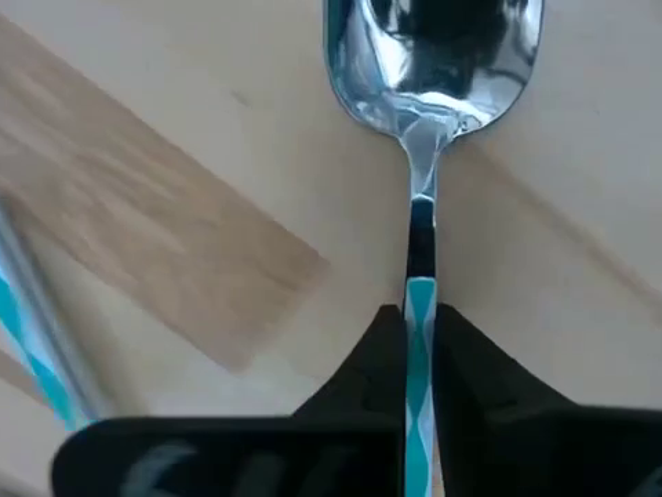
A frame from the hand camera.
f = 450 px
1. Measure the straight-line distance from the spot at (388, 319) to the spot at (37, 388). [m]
Around 0.120 m, point to point.
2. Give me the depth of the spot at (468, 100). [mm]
Estimated at 93 mm.
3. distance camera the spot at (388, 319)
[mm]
Somewhere near 96 mm.
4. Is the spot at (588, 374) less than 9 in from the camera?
Yes.
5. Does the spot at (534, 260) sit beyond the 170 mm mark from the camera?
No.
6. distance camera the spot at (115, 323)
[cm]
The depth is 13.4 cm.
